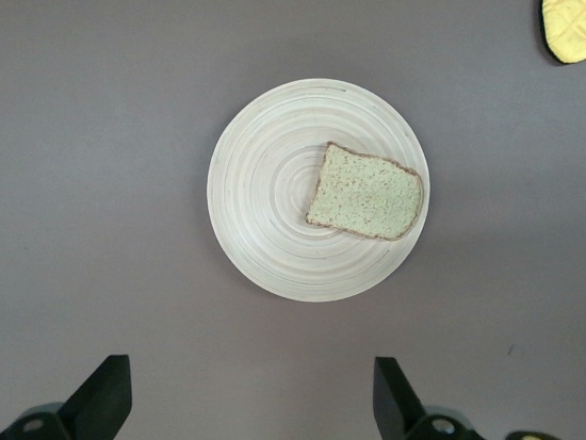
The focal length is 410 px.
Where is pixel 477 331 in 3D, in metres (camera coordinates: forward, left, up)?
(0.638, -0.283, -0.171)

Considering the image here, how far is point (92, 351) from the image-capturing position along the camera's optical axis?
0.62 m

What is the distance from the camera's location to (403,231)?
56.5 centimetres

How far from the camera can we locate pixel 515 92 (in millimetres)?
595

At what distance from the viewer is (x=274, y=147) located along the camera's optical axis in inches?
22.73

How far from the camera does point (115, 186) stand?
590 millimetres

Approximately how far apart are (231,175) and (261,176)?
0.04 metres

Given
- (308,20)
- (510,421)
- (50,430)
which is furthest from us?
(510,421)

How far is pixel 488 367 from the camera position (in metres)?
0.65

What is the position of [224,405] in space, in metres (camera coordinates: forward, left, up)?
(0.637, 0.108, -0.290)

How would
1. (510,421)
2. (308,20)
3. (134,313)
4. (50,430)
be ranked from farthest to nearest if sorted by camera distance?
(510,421)
(134,313)
(308,20)
(50,430)

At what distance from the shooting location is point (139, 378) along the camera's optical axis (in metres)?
0.63

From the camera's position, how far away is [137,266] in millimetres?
605

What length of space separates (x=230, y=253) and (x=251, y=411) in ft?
0.86

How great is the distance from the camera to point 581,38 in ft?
1.87

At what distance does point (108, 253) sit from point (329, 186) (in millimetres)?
339

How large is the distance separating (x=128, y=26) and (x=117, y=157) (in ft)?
0.59

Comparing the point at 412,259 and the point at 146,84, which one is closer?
the point at 146,84

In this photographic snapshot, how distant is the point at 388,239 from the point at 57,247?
0.48 metres

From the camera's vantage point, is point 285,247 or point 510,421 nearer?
point 285,247

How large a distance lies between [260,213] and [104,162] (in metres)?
0.24

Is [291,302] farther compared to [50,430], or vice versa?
[291,302]

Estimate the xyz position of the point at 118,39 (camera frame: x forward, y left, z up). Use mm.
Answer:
(566, 243, 251)
